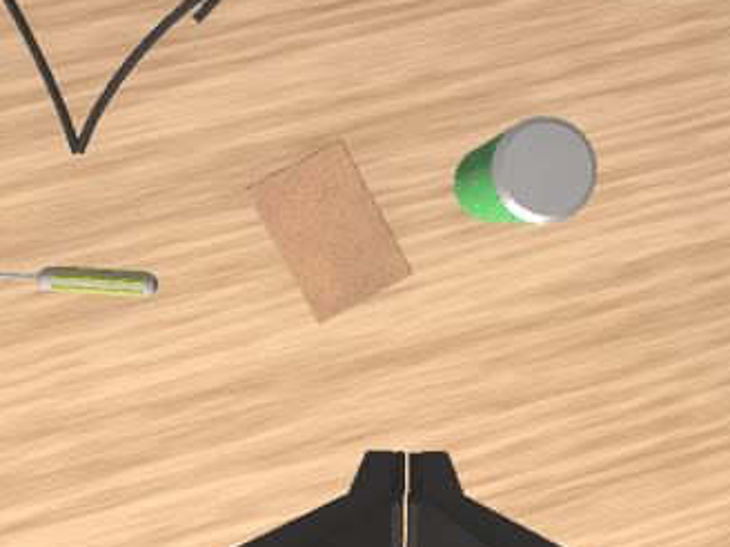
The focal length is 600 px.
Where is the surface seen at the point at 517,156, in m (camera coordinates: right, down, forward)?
(0.074, -0.056, 0.279)

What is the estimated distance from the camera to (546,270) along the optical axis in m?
0.419

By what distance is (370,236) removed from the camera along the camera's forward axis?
13.92 inches

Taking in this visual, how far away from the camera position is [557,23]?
0.402m

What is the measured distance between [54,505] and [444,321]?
0.288 meters

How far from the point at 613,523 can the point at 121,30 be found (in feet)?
1.598

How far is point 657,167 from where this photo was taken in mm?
411

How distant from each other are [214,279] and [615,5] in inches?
13.40

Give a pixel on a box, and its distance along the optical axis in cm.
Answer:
(328, 232), 35.3 cm

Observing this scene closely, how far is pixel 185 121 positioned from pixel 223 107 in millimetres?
26

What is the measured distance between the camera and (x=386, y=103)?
1.338ft

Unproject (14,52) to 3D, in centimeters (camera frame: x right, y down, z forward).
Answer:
(-22.6, -14.5, 40.6)

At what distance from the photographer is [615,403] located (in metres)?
0.428

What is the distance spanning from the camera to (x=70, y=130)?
1.330ft

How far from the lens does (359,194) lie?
351mm

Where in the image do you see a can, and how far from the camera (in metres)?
(528, 174), 0.280 metres

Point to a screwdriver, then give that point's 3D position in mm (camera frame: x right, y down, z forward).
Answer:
(83,281), at (-178, 3, 405)
